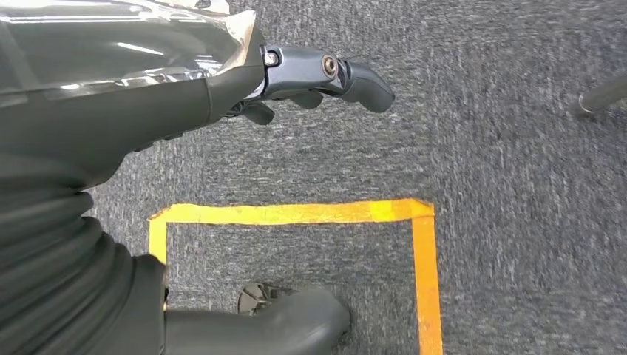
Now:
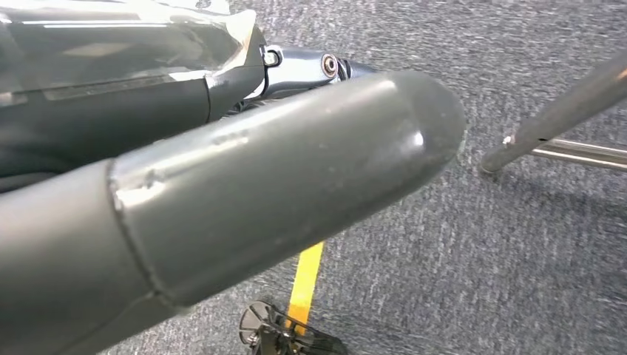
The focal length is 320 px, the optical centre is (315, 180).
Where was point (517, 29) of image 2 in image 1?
out of view
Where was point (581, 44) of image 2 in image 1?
out of view
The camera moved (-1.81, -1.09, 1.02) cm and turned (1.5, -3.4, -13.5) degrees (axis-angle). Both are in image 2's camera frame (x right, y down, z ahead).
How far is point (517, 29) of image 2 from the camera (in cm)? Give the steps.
Match in image 1: out of view, so can't triangulate
Depth by eye ≈ 48.5 cm
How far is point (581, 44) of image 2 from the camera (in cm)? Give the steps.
Match in image 1: out of view, so can't triangulate
Depth by eye ≈ 47.1 cm
